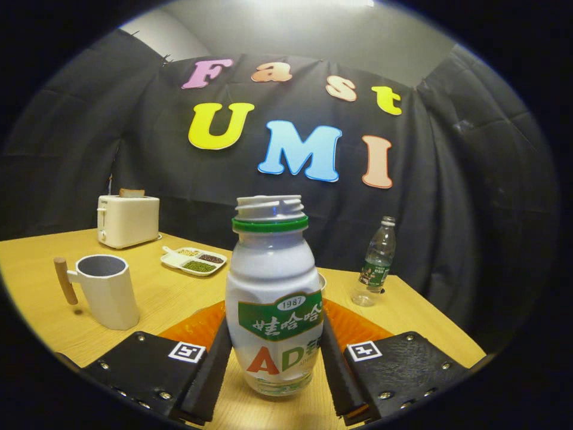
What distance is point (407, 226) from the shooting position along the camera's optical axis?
80.3 cm

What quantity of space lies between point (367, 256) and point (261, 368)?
14.41 inches

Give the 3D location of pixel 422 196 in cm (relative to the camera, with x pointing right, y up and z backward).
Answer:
(65.6, 11.1, -77.6)

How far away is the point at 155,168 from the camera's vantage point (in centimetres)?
88.7

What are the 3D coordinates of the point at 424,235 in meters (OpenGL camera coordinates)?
(0.648, -0.098, -0.746)

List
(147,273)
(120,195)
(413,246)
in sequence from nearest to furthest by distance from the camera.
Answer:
1. (147,273)
2. (120,195)
3. (413,246)

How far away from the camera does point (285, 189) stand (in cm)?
85.6

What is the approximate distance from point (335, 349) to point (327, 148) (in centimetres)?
90.3

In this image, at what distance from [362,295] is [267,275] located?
0.385 meters

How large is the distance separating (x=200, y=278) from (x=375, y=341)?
1.488 feet

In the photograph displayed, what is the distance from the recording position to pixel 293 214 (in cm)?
9.3

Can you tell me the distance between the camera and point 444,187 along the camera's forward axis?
2.295 feet

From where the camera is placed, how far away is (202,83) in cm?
88.2

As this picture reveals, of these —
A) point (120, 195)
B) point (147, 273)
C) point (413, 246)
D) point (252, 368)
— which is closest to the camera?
point (252, 368)

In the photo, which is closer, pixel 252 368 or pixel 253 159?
pixel 252 368

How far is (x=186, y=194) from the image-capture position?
0.881 meters

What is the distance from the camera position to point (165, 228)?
887 millimetres

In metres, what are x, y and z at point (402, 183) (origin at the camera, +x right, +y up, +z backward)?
(0.570, 0.181, -0.830)

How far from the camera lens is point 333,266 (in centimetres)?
84.2

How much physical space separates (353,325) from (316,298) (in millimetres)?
35

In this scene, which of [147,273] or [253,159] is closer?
[147,273]

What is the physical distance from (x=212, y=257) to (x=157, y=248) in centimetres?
25.2

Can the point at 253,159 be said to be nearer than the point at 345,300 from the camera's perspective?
No
